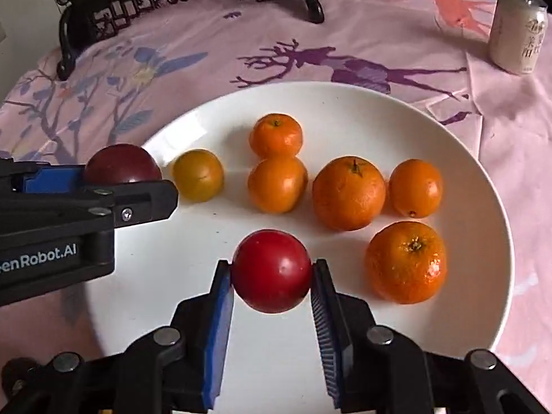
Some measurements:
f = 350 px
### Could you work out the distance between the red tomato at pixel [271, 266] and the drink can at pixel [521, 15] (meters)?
0.363 meters

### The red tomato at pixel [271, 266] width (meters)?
0.026 meters

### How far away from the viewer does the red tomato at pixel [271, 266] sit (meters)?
0.108 meters

